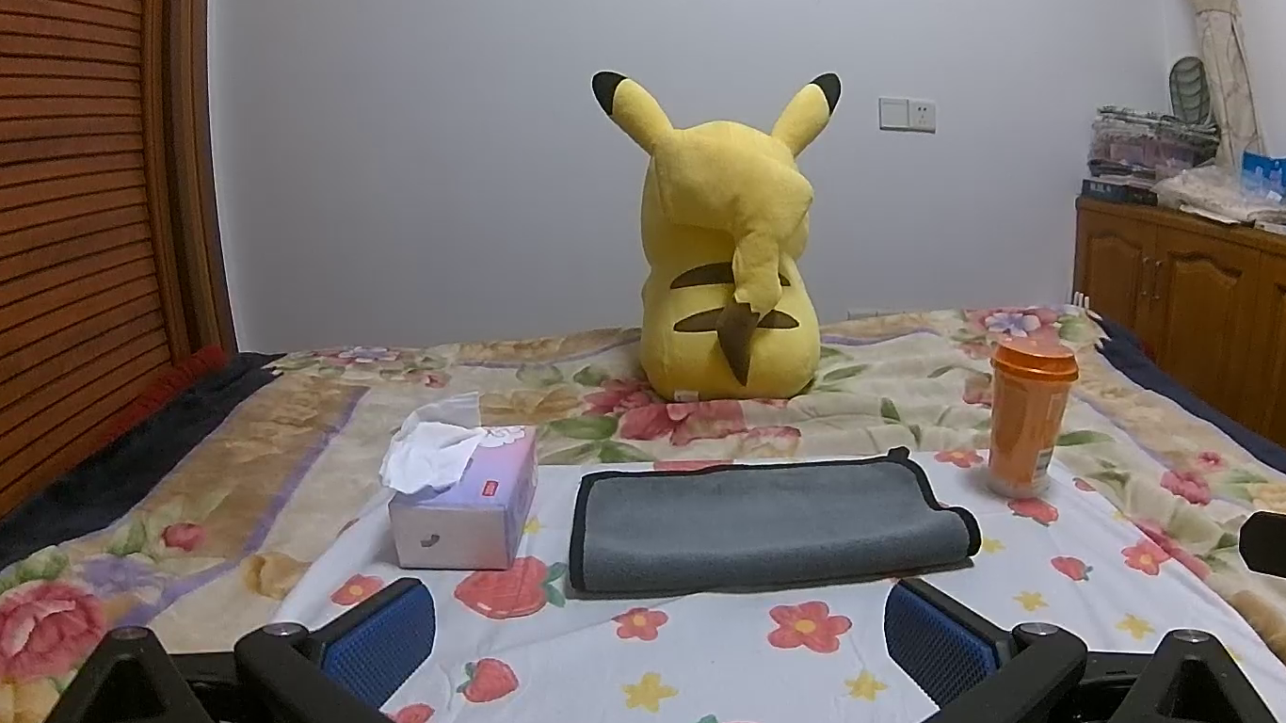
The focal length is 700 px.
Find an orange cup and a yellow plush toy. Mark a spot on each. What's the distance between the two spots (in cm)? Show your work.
Orange cup: at (1032, 372), depth: about 53.6 cm
Yellow plush toy: at (729, 317), depth: about 81.8 cm
Gap across the image: about 25.0 cm
Depth gap = 81.8 - 53.6 = 28.2 cm
Straight-line distance = sqrt(gap across the image^2 + depth gap^2) = sqrt(25.0^2 + 28.2^2) = 37.7 cm
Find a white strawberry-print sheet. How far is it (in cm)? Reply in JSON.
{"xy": [529, 682], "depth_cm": 38.5}
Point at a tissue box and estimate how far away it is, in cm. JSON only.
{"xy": [472, 521], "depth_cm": 48.7}
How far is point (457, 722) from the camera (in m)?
0.35
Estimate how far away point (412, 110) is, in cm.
164.4
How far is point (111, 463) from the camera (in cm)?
58.0
